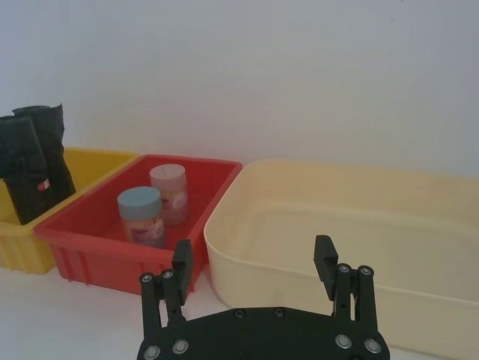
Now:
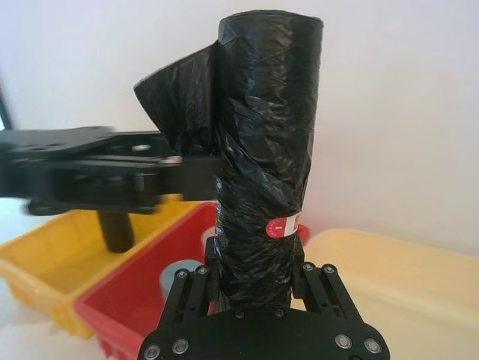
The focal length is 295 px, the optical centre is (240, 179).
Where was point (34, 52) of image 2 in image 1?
out of view
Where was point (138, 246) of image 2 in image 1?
[89, 185]
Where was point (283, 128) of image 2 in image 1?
moved
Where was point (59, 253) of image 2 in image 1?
out of view
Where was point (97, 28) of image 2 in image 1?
out of view
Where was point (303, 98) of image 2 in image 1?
moved
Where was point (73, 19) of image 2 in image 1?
out of view
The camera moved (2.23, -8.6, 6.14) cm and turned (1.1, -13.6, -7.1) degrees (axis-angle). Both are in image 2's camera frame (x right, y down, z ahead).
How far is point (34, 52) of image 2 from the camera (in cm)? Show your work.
Match in image 1: out of view, so can't triangulate
Depth by eye ≈ 70.7 cm
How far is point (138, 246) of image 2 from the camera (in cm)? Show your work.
Match in image 1: (89, 185)
Lens distortion: small
Corrected for the turn = (89, 185) rotated by (-1.1, 13.6, 7.1) degrees = (169, 177)
Parallax in y = 177 - 246 = -69 px
Pixels from centre = 177 - 179 = -2 px
Depth = (focal length * move down - pixels from centre * move ahead) / parallax = (295 * (-8.6) - (-2) * 6.14) / (-69) = (-2537 - (-12.28)) / (-69) = -2524.72 / (-69) = 36.6 cm
